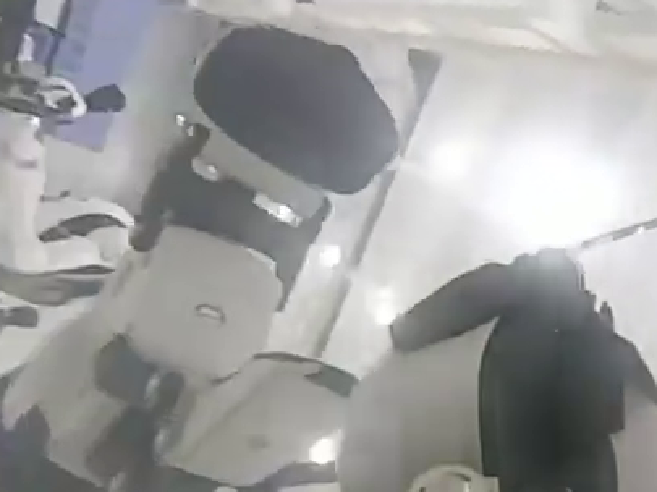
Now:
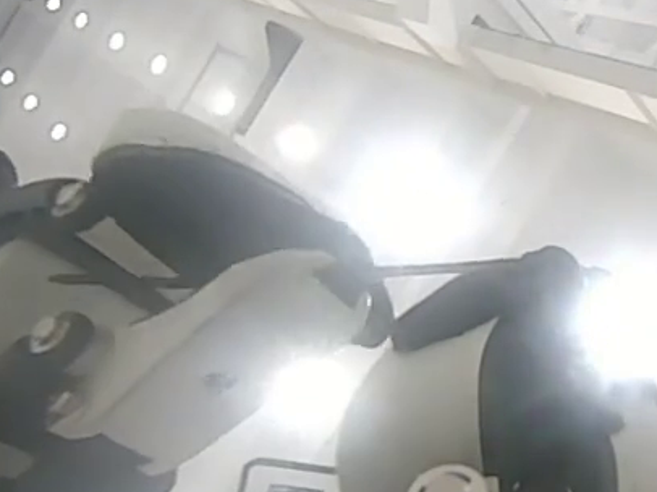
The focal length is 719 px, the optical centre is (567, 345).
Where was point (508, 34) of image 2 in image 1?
[633, 13]
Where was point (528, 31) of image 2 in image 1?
[651, 5]
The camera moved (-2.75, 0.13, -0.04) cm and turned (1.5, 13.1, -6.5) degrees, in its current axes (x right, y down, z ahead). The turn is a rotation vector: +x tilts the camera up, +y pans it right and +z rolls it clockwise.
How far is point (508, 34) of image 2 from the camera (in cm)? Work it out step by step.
Same point in image 1: (633, 13)
Lens distortion: small
With the camera's turn undone = (633, 13) rotated by (-1.5, -13.1, 6.5) degrees = (504, 36)
Disparity in x = 504 − 508 = -4 px, too small to triangulate
Depth ≈ 353.6 cm
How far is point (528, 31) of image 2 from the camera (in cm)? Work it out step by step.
Same point in image 1: (651, 5)
Lens distortion: small
With the camera's turn undone = (651, 5) rotated by (-1.5, -13.1, 6.5) degrees = (523, 32)
Disparity in x = 523 − 528 = -5 px, too small to triangulate
Depth ≈ 351.3 cm
